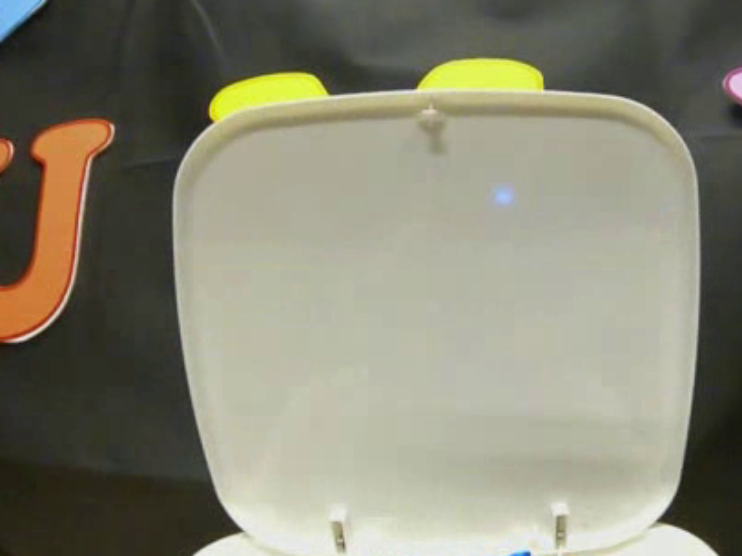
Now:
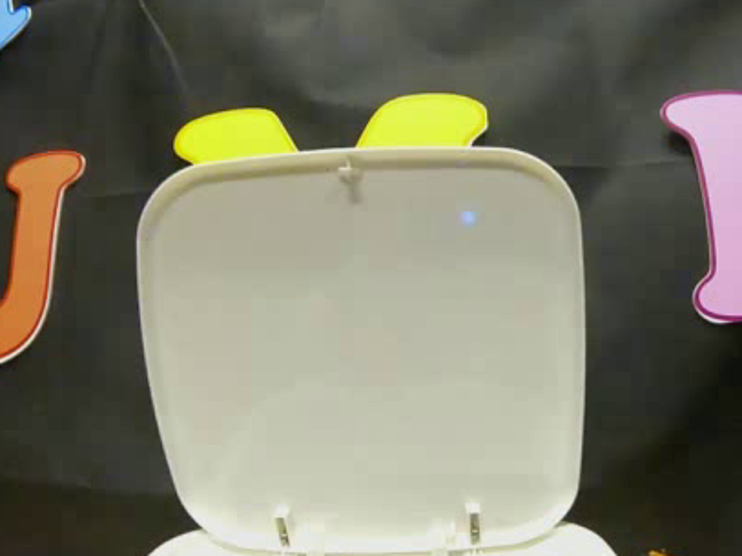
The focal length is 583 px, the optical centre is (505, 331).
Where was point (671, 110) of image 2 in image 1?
[734, 82]
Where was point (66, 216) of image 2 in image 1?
[94, 185]
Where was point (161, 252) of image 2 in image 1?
[200, 213]
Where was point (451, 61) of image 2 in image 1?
[503, 26]
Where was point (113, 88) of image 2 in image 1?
[145, 56]
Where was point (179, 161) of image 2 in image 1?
[217, 120]
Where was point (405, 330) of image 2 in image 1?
[484, 302]
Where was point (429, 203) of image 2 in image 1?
[509, 156]
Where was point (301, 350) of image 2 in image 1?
[362, 324]
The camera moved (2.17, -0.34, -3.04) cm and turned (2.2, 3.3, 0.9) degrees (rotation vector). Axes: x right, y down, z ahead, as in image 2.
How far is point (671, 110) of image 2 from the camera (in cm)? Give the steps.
In image 1: (734, 82)
Lens distortion: too large to triangulate
Estimated depth ~ 63.6 cm
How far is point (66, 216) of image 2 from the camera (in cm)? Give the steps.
In image 1: (94, 185)
Lens distortion: too large to triangulate
Estimated depth ~ 50.2 cm
